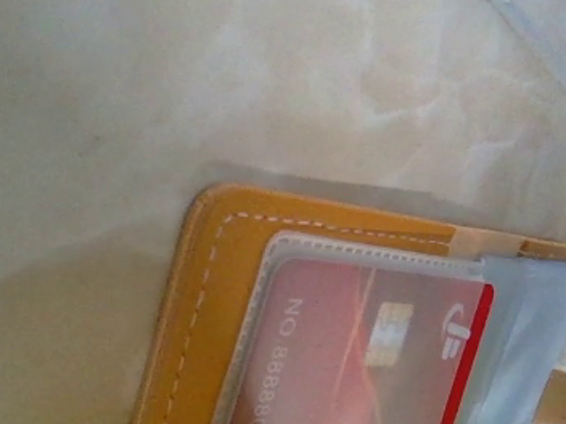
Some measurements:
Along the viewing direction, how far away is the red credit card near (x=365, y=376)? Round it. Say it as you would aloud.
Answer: Four inches
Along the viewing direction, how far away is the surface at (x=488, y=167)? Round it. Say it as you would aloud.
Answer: Five inches
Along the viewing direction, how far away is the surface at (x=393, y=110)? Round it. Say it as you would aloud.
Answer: Four inches
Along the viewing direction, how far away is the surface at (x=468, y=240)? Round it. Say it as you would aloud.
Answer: Five inches
